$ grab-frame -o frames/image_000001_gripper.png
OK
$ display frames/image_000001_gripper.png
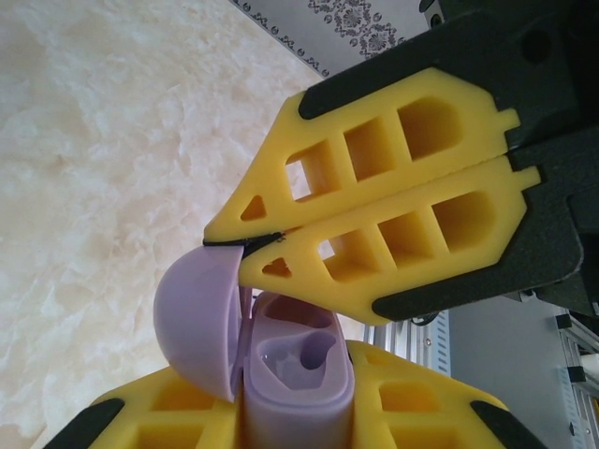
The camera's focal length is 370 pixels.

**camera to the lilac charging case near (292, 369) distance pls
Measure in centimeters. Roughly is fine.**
Roughly 7 centimeters.

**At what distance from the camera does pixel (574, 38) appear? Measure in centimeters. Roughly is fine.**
About 7 centimeters from the camera.

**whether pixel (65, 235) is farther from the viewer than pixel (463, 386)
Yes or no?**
yes

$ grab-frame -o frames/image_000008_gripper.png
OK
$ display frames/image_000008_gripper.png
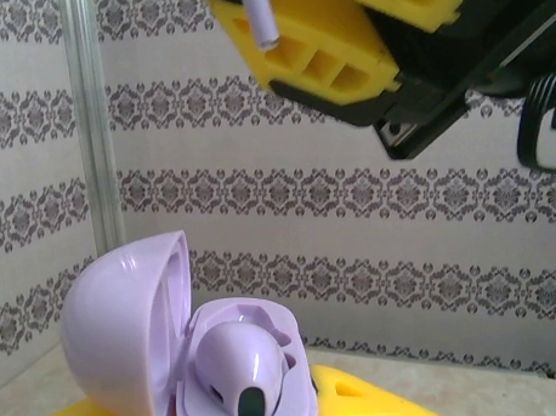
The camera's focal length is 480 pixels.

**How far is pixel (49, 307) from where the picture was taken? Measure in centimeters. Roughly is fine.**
Somewhere near 67 centimeters.

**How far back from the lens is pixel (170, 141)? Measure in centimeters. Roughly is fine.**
Approximately 73 centimeters.

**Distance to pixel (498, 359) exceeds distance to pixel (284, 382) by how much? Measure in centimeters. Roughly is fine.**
Pixel (498, 359) sits 61 centimeters further back.

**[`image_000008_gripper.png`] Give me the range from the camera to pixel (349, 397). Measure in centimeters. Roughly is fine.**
That's 7 centimeters.

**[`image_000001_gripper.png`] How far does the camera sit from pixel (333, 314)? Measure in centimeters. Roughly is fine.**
It's 9 centimeters away.

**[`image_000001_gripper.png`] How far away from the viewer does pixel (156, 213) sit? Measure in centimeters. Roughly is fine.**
35 centimeters from the camera.

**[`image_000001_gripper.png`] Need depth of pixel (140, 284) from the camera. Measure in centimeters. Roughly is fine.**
About 31 centimeters.

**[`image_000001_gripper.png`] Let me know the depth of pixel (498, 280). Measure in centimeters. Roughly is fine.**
Maybe 7 centimeters.

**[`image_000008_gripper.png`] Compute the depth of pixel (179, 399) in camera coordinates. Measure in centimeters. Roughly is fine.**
Looks like 6 centimeters.

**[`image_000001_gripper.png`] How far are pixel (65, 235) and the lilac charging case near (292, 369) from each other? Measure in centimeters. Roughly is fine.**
Looks like 29 centimeters.

